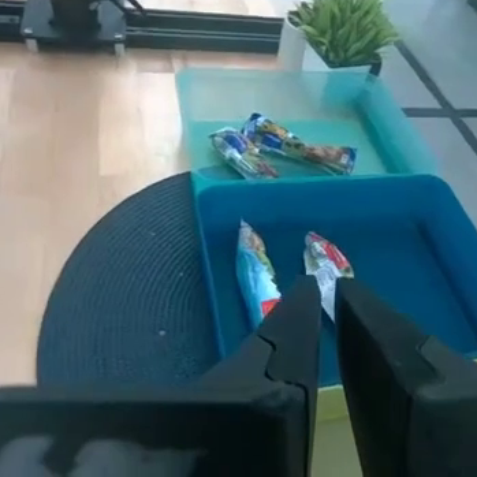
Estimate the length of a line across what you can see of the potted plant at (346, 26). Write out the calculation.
Actual span ≈ 10.5 cm
Edges: (305, 36), (388, 16)
Span in pixels = √((388 − 305)² + (36 − 16)²) = 85 px
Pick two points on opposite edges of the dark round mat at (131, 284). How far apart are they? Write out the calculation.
Actual span ≈ 13.3 cm
Edges: (49, 297), (204, 273)
Span in pixels = √((204 − 49)² + (297 − 273)²) = 157 px
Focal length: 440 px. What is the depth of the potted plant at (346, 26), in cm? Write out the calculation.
Depth = focal length × actual span ÷ span in pixels = 440 × 10.5 ÷ 85 = 54.4 cm
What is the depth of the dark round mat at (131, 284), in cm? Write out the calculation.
Depth = focal length × actual span ÷ span in pixels = 440 × 13.3 ÷ 157 = 37.3 cm
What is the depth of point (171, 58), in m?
0.640
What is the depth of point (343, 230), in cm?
48.3
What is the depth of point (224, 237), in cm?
44.1
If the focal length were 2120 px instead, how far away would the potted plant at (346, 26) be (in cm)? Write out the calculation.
Depth = focal length × actual span ÷ span in pixels = 2120 × 10.5 ÷ 85 = 261.9 cm
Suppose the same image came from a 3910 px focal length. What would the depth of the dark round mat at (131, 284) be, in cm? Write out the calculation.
Depth = focal length × actual span ÷ span in pixels = 3910 × 13.3 ÷ 157 = 331.2 cm
